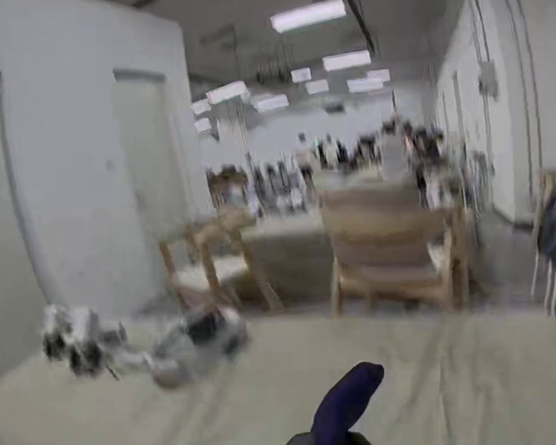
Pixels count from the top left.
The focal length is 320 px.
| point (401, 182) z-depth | 1.00 meters |
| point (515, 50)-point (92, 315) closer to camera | Point (92, 315) |
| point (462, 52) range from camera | 4.14 meters |
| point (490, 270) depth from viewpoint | 1.99 meters |
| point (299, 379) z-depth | 0.64 meters |
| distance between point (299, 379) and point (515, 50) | 3.59 meters |
